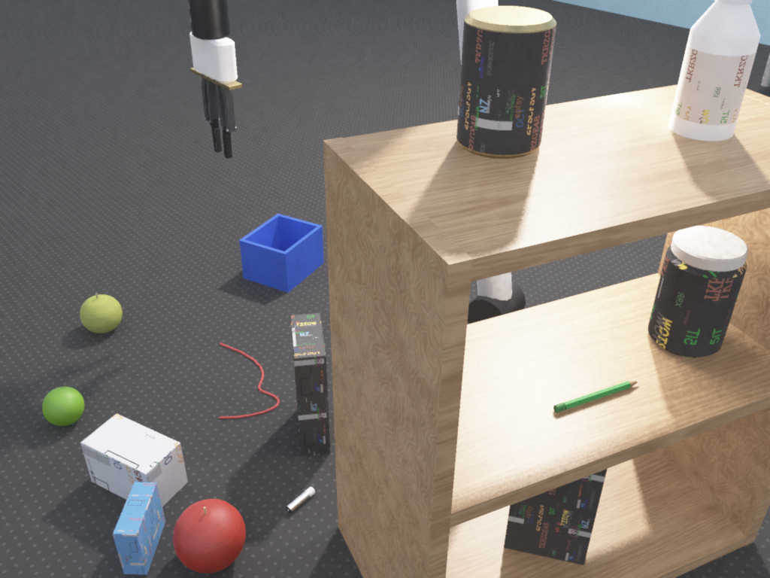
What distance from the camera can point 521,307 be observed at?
1.033 meters

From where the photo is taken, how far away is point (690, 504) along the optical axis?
0.957 m

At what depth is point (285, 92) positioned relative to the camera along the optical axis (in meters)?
2.363

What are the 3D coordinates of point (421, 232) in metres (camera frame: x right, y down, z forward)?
(0.026, -0.039, 0.520)

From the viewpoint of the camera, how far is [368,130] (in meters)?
2.096

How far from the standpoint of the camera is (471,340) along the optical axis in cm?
83.2

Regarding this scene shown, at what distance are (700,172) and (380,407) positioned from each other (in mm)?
340

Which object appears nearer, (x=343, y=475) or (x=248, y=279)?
(x=343, y=475)

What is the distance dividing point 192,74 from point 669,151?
2.154 m

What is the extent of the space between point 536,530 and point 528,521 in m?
0.016

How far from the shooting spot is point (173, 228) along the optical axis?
1604 millimetres

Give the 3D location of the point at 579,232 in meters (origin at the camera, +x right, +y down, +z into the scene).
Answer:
(0.137, -0.040, 0.524)

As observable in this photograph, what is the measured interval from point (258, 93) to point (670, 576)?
1.908 m

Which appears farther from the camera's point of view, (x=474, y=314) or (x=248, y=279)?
(x=248, y=279)

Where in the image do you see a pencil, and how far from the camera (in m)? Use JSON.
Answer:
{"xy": [593, 396], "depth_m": 0.744}

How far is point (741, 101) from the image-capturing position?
66.0 cm

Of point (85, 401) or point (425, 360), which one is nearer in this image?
point (425, 360)

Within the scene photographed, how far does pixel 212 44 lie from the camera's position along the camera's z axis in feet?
3.562
